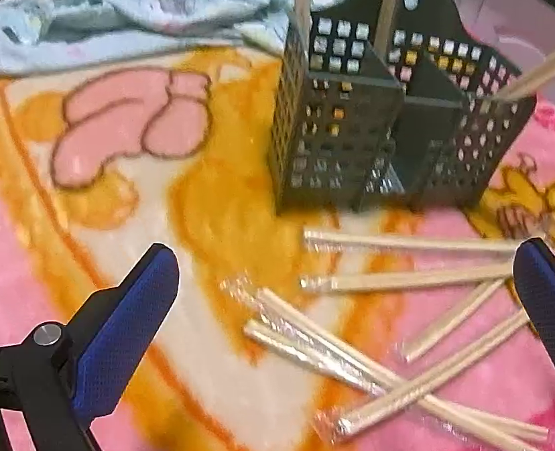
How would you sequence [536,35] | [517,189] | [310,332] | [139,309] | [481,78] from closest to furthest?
[139,309] < [310,332] < [481,78] < [517,189] < [536,35]

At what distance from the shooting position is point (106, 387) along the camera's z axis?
8.0 cm

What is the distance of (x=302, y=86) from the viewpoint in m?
0.217

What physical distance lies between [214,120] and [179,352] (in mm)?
206

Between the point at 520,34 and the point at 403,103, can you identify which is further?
the point at 520,34

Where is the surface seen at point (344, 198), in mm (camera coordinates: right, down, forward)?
(48, -20, 294)

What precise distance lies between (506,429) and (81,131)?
367 millimetres

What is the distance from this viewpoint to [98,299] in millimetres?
91

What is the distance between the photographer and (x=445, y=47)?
284mm

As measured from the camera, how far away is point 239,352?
0.713ft

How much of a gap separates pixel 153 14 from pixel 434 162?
0.360 meters

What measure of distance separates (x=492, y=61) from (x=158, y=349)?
32.9 cm

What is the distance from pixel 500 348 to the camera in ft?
0.770

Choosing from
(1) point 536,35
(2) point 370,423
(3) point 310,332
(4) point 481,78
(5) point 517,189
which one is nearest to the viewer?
(2) point 370,423

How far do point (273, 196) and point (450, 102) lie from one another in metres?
0.140

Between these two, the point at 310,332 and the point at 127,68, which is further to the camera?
the point at 127,68

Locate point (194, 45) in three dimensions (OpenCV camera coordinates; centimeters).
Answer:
(-9.7, -19.3, 41.9)

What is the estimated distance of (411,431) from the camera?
0.642 feet

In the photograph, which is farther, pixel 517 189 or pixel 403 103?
pixel 517 189

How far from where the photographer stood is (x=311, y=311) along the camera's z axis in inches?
9.49

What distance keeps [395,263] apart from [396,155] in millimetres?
79

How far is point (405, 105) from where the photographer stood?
237 mm

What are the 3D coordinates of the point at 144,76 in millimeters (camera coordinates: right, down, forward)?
(-135, -139, 373)
